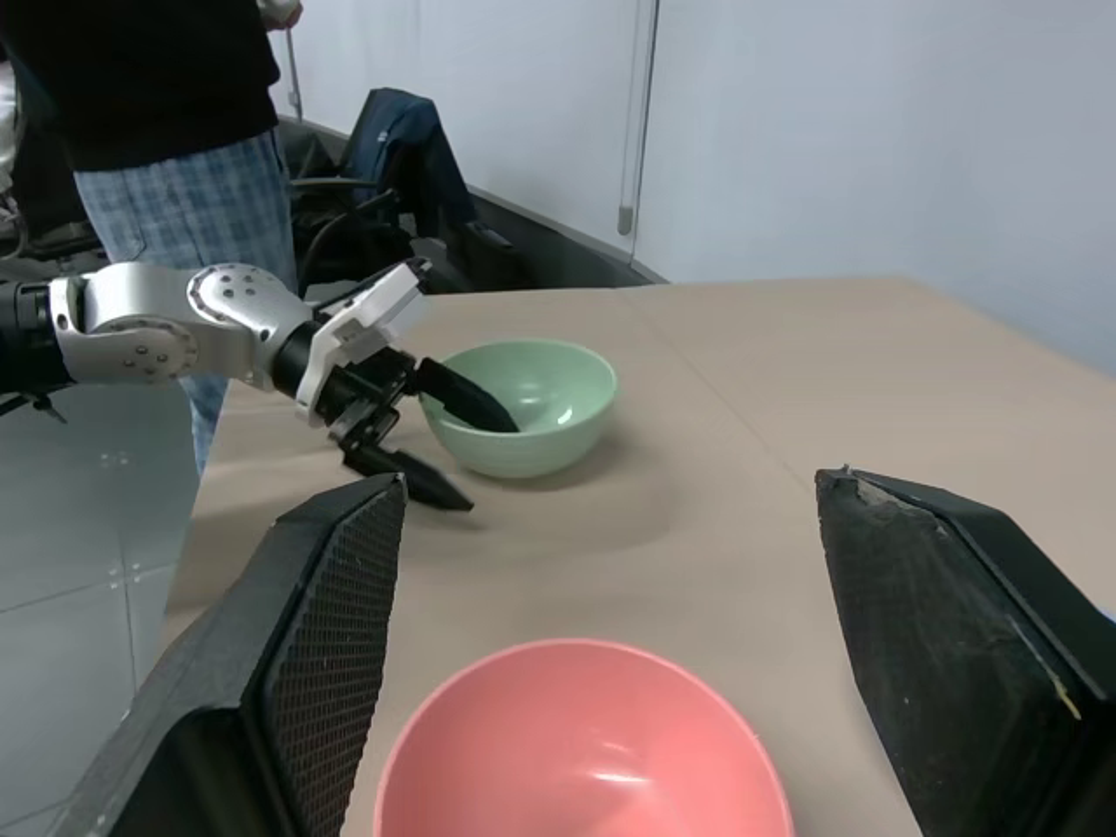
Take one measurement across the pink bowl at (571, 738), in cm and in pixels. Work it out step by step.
Real size ≈ 12.5 cm
Endpoints: (400, 738), (755, 738)
Size in pixels = 755 - 400 = 355 px
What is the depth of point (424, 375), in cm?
41.7
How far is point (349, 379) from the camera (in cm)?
37.1
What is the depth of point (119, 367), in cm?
36.2
